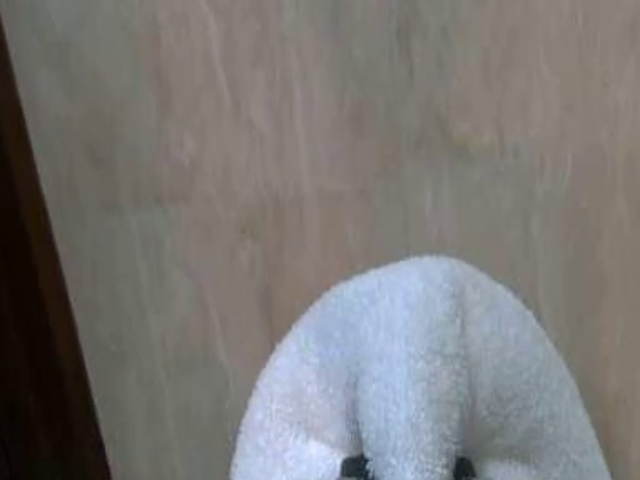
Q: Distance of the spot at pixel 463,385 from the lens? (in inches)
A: 7.6 inches
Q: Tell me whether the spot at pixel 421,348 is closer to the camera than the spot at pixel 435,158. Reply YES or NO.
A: YES
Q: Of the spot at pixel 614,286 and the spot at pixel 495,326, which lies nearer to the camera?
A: the spot at pixel 495,326
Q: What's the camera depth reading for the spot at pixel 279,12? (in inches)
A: 14.2 inches
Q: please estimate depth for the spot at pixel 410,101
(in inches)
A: 14.1 inches
